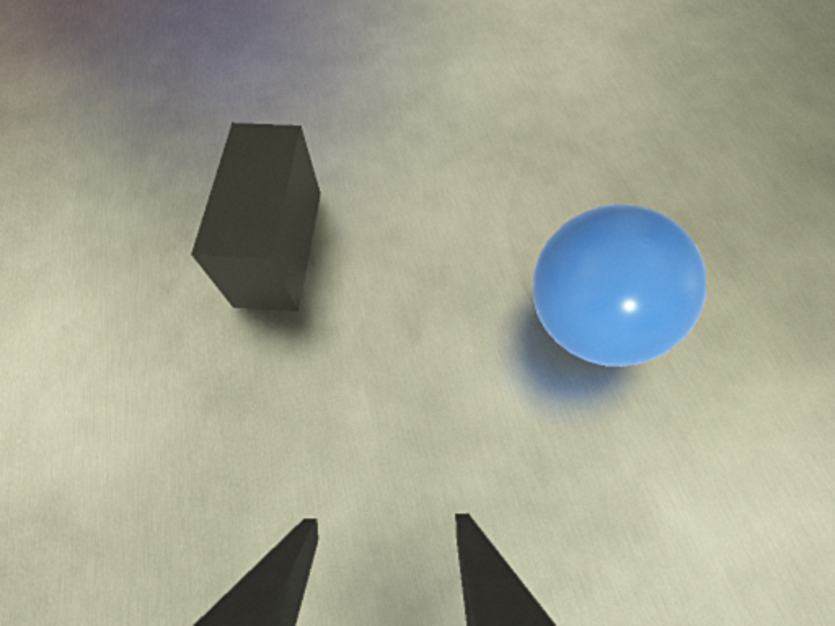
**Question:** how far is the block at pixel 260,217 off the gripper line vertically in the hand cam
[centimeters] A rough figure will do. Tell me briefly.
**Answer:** 8 cm up in the tool frame.

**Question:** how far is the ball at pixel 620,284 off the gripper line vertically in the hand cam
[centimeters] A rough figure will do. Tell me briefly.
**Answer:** 6 cm up in the tool frame.

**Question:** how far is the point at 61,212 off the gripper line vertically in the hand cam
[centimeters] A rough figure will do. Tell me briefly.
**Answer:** 9 cm up in the tool frame.

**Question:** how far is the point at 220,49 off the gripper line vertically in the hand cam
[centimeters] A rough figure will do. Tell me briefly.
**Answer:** 19 cm up in the tool frame.

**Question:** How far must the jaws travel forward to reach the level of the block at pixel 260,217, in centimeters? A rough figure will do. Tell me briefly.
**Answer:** Estimated 8 cm.

